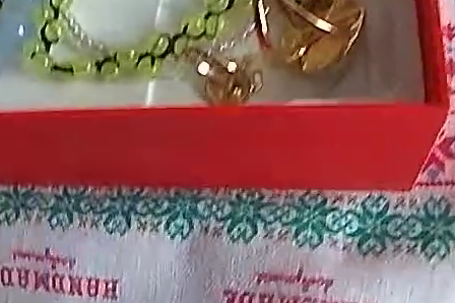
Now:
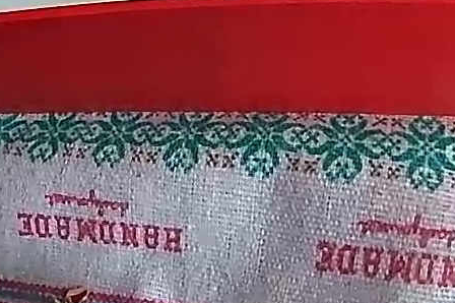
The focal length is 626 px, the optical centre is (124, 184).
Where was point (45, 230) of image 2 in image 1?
[8, 280]
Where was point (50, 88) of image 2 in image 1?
[17, 170]
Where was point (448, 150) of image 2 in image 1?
[328, 217]
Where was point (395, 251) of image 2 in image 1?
[283, 296]
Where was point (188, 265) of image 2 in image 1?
out of view
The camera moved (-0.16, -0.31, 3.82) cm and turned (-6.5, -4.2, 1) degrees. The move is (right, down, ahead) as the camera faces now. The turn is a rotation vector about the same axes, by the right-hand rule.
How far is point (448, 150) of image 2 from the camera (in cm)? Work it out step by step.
Match in image 1: (328, 217)
Lens distortion: too large to triangulate
Depth ≈ 11.9 cm
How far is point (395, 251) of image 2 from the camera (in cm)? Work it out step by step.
Match in image 1: (283, 296)
Lens distortion: too large to triangulate
Depth ≈ 11.9 cm
